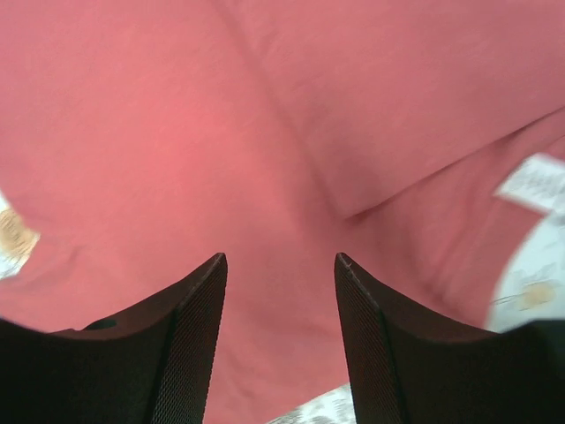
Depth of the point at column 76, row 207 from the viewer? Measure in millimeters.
approximately 260 mm
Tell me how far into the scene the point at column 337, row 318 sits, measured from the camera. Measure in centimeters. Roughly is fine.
approximately 23 cm
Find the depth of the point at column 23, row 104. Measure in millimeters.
approximately 260 mm
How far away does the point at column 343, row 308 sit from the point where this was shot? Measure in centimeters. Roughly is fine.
approximately 12 cm
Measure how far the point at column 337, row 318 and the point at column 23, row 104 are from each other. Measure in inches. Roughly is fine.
approximately 11 in
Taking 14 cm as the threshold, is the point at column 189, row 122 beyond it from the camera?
yes
